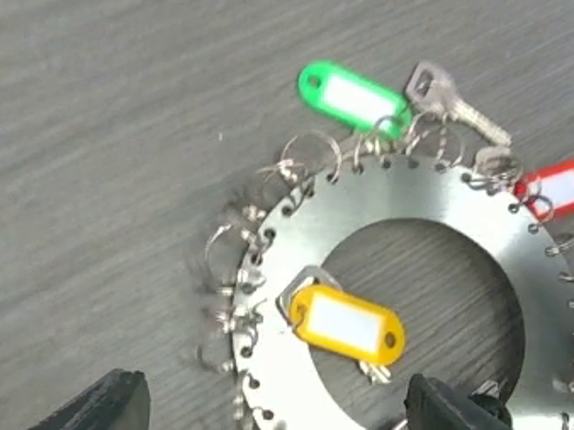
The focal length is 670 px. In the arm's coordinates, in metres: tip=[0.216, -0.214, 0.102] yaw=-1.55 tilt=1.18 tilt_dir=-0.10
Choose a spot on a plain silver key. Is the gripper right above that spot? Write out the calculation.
Plain silver key: at (432, 87)
Where the gripper would land: (208, 426)
Offset right in the picture ~ 0.090 m
Offset up in the picture ~ 0.144 m
Picture right, in the arm's axes = (cos(yaw), sin(yaw)) = (cos(-1.55), sin(-1.55)) = (0.021, -1.000)
Picture up, in the arm's axes = (-sin(yaw), cos(yaw)) = (1.000, 0.021)
Move = offset right * picture right + offset up * picture up = 0.090 * (0.021, -1.000) + 0.144 * (1.000, 0.021) = (0.146, -0.087) m
Goal = tip + move = (0.216, -0.214) + (0.146, -0.087) = (0.362, -0.301) m
Distance to move = sqrt(0.146**2 + (-0.087)**2) = 0.170 m
Lined up (within 0.02 m)? 0.170 >= 0.02, so no
